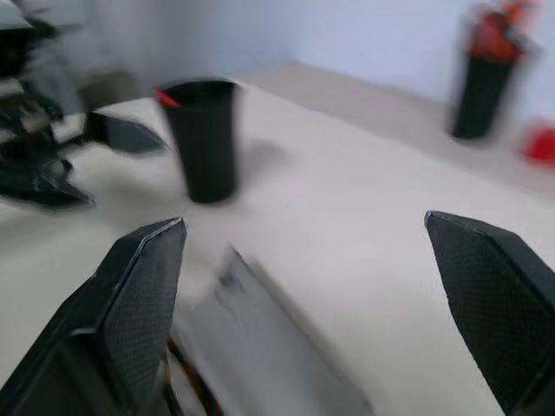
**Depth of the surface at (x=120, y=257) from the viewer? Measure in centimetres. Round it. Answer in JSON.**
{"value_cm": 7}

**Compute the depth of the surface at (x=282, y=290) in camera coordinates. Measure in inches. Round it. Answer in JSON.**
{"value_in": 11}

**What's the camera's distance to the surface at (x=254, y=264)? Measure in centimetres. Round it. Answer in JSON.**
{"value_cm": 29}

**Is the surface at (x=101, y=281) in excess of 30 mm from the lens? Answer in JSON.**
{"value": true}

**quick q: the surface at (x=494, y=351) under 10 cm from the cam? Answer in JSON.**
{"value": true}

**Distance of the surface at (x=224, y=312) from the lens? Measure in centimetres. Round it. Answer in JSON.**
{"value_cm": 26}

